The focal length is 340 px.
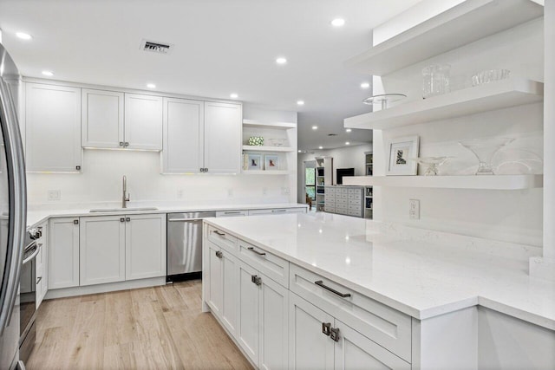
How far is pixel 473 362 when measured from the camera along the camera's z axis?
3.59 feet

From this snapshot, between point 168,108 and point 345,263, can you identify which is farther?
point 168,108

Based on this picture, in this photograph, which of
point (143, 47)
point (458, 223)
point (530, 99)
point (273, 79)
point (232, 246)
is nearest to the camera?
point (530, 99)

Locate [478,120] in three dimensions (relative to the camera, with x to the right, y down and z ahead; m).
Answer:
(1.04, -0.34, 1.77)

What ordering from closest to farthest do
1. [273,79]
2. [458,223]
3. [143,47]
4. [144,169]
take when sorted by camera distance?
1. [458,223]
2. [143,47]
3. [273,79]
4. [144,169]

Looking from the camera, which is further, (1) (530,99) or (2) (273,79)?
(2) (273,79)

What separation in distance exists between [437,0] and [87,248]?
3884 mm

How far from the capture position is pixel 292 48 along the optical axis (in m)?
2.90

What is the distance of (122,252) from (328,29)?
317cm

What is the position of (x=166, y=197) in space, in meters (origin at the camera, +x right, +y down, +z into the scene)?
(-1.52, 0.18, 4.67)

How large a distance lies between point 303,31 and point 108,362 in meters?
2.75

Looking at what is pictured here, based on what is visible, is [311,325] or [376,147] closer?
[311,325]

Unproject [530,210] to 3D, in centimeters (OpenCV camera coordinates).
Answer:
(113, 11, 154)

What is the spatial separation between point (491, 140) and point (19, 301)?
2.40 meters

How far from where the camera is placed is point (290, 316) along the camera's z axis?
1.66 meters

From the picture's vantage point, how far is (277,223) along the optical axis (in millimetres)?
2752

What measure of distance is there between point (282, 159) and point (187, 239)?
202 cm

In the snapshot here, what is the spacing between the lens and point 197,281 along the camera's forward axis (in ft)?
14.0

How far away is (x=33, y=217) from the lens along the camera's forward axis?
322 centimetres

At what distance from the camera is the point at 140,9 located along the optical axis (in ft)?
7.38

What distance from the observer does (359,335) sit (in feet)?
3.95

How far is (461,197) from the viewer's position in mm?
1851

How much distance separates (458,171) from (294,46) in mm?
1695
